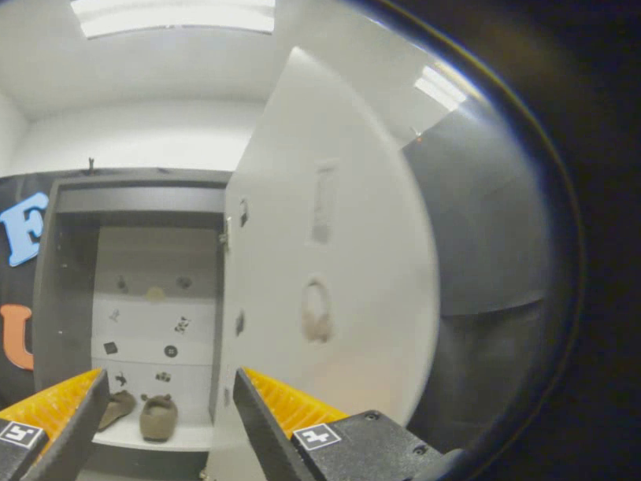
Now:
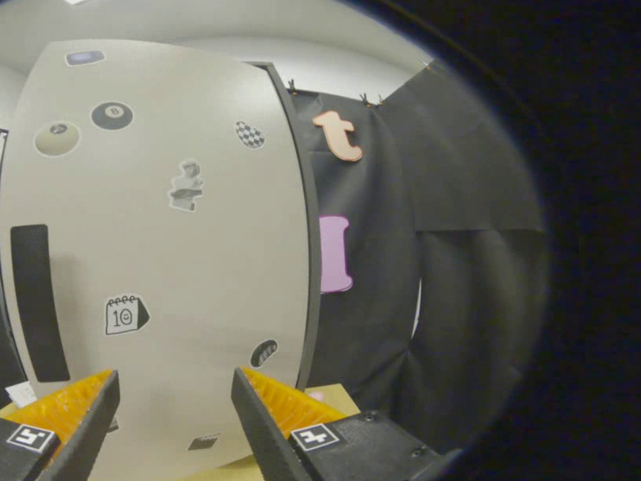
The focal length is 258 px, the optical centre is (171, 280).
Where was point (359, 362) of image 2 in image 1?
hidden
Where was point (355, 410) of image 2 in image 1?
hidden
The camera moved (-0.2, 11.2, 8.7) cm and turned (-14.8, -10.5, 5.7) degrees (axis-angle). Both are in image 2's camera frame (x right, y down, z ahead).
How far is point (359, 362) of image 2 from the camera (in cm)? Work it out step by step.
Same point in image 1: hidden, so can't triangulate
Depth ≈ 83.1 cm
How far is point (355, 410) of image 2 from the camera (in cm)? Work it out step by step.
Same point in image 1: hidden, so can't triangulate
Depth ≈ 54.9 cm
